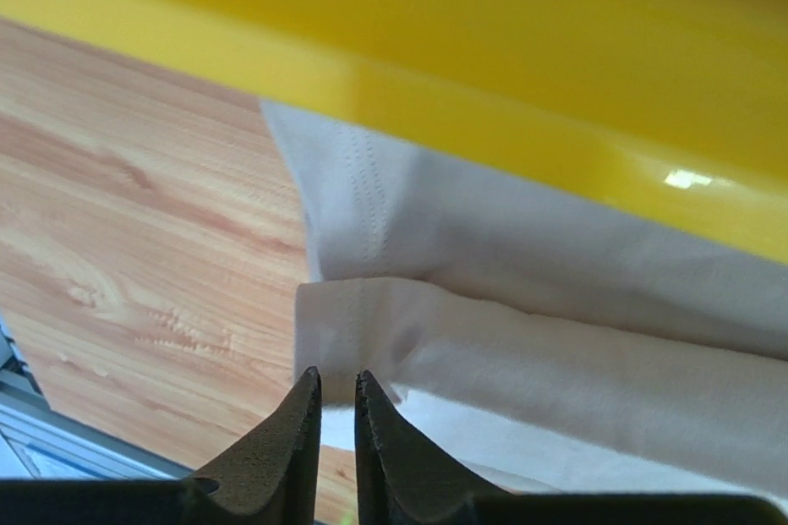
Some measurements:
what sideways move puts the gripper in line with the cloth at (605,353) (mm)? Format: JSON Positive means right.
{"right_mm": 83}
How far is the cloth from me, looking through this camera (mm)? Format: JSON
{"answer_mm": 170}
